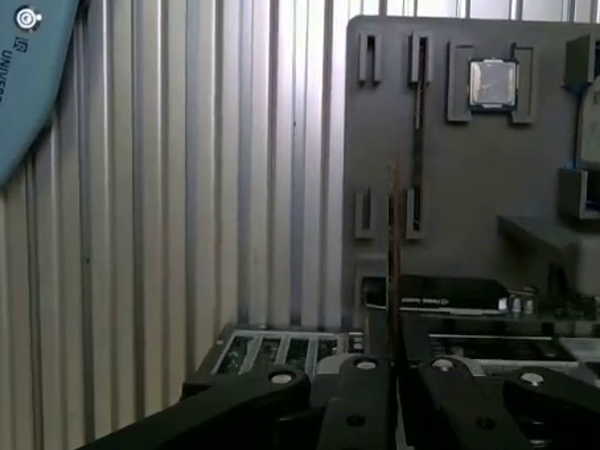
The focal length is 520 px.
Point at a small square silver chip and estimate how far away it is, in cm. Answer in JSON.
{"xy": [493, 77], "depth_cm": 36.7}
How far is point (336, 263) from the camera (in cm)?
39.8
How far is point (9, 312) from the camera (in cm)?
39.9
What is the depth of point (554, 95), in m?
0.381
